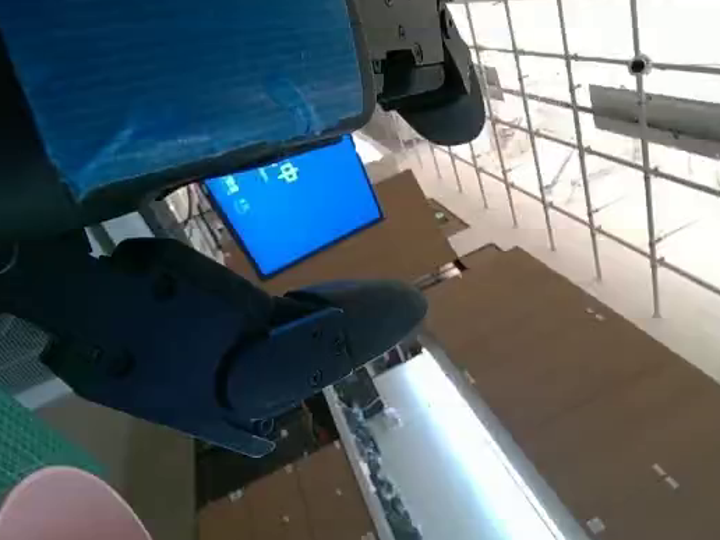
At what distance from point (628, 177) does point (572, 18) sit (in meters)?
0.987

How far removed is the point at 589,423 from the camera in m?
2.522

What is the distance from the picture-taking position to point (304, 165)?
4.391 ft

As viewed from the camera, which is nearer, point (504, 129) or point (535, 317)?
point (535, 317)

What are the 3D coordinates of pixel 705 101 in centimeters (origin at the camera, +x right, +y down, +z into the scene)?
(161.5, -79.0, 249.6)

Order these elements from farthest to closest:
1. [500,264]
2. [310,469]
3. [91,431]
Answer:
[500,264], [310,469], [91,431]

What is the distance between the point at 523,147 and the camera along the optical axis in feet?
13.746

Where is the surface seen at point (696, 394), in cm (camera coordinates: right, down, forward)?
(154.6, 57.0, 243.7)

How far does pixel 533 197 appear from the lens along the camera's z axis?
13.898 feet

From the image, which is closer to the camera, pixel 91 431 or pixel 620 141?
pixel 91 431

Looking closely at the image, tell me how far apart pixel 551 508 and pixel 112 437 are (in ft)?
6.215

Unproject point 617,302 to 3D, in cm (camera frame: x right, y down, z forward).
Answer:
(167.0, 20.8, 348.4)

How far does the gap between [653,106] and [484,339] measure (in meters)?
1.576

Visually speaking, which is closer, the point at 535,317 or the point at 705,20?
the point at 705,20

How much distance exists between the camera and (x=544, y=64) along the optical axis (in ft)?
11.603

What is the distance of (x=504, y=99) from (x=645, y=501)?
302.3cm

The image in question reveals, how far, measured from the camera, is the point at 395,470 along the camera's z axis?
2906mm

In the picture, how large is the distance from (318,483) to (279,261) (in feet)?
5.598

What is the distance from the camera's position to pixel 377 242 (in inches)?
152.27

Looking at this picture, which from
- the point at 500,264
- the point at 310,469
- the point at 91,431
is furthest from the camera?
the point at 500,264

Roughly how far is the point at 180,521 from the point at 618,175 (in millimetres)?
3113

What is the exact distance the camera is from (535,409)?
2.717 meters

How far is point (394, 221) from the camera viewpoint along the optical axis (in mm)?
3978
